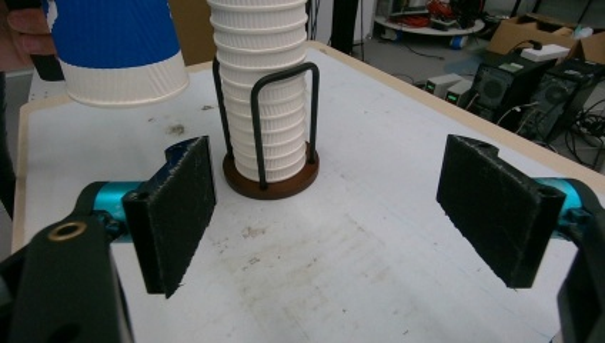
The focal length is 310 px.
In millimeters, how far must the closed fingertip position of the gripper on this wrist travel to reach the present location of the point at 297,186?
206

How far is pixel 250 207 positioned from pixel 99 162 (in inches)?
7.92

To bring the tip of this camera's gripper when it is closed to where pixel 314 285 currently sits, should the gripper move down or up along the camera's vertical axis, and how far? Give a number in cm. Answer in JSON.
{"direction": "down", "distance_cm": 8.3}

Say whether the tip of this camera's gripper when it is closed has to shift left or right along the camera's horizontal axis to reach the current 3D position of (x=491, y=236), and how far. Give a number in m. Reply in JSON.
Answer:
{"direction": "right", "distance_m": 0.044}

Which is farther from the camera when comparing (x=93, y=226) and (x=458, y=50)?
(x=458, y=50)

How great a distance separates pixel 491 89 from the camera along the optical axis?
141.5 centimetres

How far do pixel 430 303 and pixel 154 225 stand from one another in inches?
8.88

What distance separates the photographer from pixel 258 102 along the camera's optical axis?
26.0 centimetres

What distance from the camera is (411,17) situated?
271.6 cm

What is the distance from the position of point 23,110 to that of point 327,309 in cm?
52.7

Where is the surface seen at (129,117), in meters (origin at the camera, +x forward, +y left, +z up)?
(0.440, 0.247, 0.075)

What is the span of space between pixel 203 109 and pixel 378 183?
28.1 centimetres

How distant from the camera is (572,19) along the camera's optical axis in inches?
101.91

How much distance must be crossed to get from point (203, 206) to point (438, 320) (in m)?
0.20

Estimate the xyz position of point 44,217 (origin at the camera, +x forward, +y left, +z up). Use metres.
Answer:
(0.297, 0.249, -0.045)

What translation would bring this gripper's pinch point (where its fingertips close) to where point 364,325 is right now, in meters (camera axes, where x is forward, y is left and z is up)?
(0.108, -0.035, -0.103)

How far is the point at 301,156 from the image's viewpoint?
325 mm

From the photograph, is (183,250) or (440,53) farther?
(440,53)

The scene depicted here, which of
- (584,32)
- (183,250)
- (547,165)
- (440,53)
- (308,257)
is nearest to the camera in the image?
(183,250)

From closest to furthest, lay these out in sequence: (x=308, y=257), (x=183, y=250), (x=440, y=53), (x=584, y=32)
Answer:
(x=183, y=250), (x=308, y=257), (x=584, y=32), (x=440, y=53)

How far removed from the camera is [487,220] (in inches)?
3.45

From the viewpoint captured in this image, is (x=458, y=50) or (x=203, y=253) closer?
(x=203, y=253)

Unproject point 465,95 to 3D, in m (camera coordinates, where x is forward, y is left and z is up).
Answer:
(1.616, -0.854, 0.396)

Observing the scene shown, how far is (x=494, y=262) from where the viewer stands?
86mm

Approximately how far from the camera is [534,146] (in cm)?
39.6

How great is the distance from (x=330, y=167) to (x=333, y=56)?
1.330ft

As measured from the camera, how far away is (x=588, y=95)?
145.2cm
